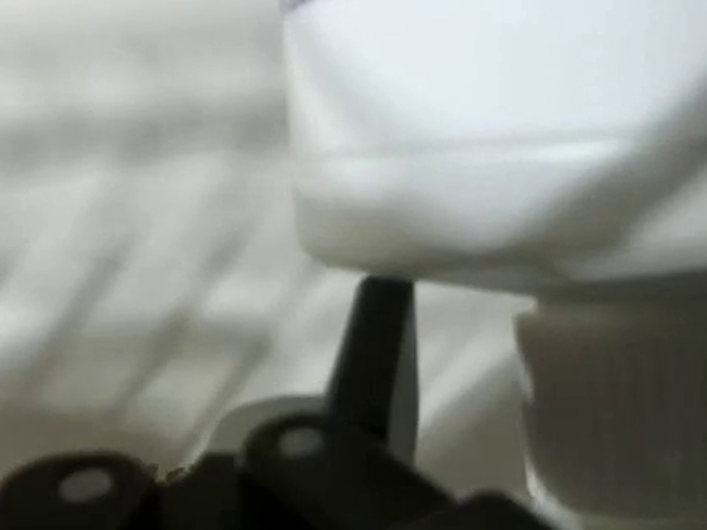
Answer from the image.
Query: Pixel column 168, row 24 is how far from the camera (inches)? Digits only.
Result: 14.5
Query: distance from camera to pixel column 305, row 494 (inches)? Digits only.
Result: 4.4
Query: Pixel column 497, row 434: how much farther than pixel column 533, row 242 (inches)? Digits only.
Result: 10.5
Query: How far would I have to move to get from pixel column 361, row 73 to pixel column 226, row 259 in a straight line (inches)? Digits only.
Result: 10.3
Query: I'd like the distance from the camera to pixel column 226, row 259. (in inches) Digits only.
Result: 14.7
